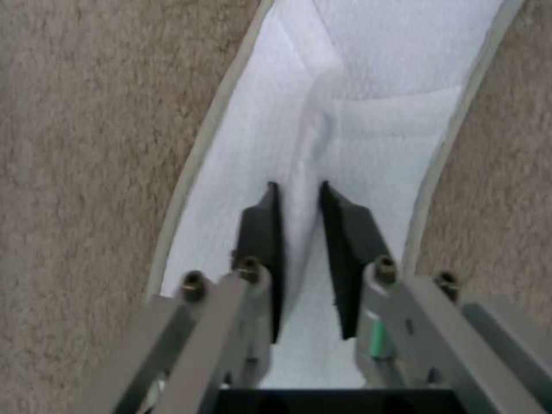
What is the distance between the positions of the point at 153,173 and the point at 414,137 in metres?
0.123

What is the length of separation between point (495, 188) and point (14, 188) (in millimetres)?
232

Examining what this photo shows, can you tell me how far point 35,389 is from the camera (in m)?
0.142

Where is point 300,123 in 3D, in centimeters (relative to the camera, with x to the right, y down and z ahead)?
(1.1, -2.9, 12.8)

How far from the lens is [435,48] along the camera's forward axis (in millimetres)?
120

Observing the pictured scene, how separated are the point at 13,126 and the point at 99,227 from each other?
53mm

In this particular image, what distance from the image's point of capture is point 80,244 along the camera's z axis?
133 millimetres

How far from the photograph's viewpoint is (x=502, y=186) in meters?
0.131

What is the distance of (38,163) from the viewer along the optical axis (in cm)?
12.9

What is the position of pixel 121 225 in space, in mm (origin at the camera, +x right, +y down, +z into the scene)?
(-75, 6, 132)

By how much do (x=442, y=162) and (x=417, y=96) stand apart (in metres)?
0.029

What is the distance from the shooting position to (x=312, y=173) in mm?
128

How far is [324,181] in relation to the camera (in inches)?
5.09

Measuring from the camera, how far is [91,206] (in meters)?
0.131

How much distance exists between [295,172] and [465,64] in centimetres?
8.6

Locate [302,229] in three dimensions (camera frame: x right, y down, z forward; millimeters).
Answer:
(12, 8, 127)

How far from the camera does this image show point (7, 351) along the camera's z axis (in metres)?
0.141

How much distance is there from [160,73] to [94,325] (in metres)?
0.099
